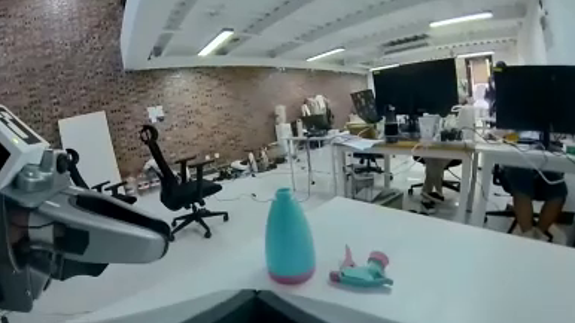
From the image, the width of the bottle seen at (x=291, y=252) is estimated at 0.065m.
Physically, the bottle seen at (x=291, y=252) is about 0.140m in length.
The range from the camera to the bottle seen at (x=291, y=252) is 0.309m.
